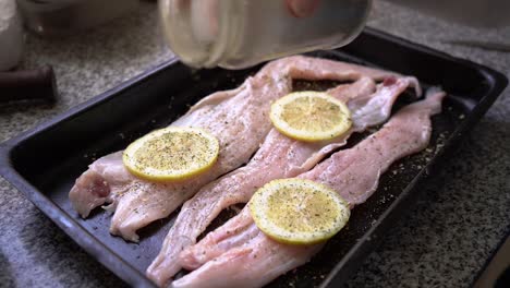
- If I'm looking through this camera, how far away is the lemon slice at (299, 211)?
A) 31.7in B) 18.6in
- B) 18.6in
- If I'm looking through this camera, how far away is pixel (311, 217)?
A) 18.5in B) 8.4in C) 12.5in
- A) 18.5in
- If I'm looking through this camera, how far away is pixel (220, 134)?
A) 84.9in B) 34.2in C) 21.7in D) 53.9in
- C) 21.7in
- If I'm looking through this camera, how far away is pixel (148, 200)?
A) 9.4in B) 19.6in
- B) 19.6in
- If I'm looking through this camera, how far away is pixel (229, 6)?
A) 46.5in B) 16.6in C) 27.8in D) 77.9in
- B) 16.6in
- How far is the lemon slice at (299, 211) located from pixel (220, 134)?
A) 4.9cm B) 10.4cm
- B) 10.4cm
